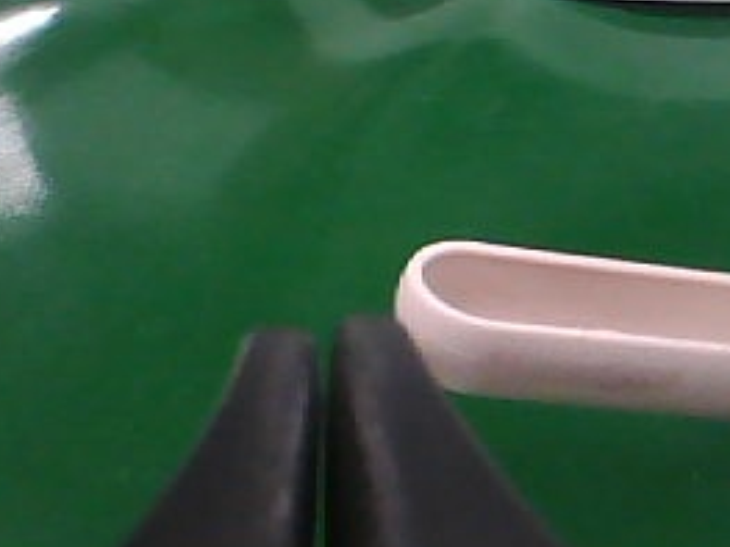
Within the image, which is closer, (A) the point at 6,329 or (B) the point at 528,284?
(B) the point at 528,284

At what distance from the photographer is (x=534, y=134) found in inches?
19.75

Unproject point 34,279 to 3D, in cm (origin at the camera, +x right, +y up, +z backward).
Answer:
(-10.7, -0.2, -44.7)

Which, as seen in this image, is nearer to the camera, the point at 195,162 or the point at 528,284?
the point at 528,284

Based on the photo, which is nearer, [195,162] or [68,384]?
[68,384]

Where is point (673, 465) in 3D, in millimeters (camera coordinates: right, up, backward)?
(75, -46, -350)

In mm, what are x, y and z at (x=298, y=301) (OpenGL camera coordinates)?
(-21, -8, -425)

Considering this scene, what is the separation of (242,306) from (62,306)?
0.189ft

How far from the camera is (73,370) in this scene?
40.5 centimetres

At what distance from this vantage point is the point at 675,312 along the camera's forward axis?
0.896ft

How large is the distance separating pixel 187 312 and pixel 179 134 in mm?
121

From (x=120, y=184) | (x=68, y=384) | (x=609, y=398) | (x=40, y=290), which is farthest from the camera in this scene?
(x=120, y=184)

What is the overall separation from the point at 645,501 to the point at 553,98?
218 millimetres

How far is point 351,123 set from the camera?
521 millimetres

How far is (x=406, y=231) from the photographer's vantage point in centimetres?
45.4

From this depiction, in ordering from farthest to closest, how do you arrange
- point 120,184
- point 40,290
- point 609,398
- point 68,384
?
point 120,184 → point 40,290 → point 68,384 → point 609,398

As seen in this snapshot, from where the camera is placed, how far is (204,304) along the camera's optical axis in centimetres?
42.7

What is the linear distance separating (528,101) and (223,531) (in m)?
0.45

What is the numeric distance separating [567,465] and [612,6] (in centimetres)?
29.2

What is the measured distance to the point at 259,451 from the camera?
94 mm

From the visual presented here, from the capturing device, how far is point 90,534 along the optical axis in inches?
13.76

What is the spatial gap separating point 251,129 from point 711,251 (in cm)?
18.3

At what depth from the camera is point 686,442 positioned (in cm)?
35.6
